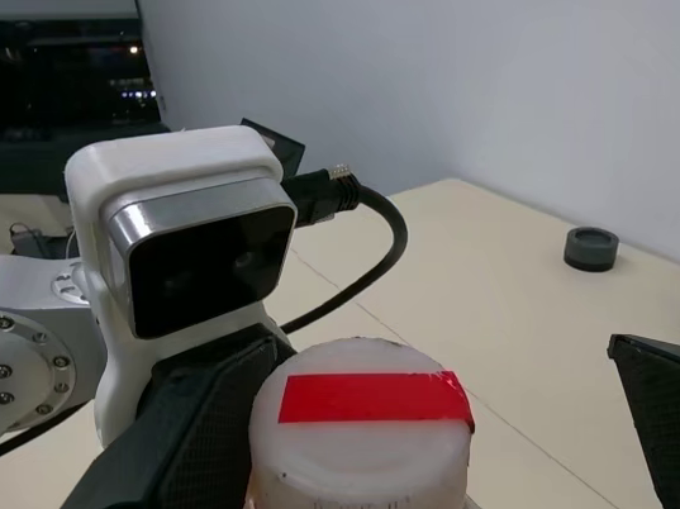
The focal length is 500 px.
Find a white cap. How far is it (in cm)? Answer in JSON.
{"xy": [361, 499], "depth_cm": 7.6}
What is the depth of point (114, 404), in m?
0.139
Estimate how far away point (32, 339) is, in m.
0.168
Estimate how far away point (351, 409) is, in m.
0.088
